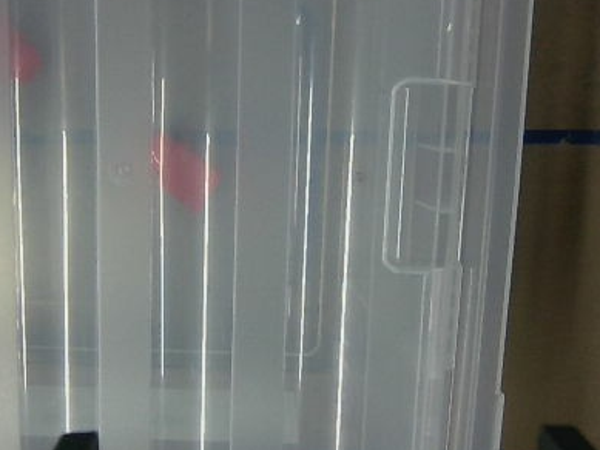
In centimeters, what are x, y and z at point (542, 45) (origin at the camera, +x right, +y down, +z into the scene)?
(16.2, -12.0, 47.8)

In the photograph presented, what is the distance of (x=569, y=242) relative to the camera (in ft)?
1.67

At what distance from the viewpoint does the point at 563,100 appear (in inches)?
19.20

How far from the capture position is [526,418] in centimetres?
53.7

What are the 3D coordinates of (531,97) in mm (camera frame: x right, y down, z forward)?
(156, -86, 486)

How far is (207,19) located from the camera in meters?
0.41

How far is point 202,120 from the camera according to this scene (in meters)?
0.42

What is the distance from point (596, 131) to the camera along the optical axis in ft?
1.62

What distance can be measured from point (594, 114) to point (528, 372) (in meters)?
0.19

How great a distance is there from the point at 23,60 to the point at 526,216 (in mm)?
345

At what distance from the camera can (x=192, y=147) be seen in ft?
1.40

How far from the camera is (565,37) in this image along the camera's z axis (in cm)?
47.8

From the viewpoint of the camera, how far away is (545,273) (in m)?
0.51

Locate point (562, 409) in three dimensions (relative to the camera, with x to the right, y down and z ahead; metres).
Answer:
(0.190, 0.134, 0.537)

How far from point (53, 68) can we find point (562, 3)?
12.99 inches
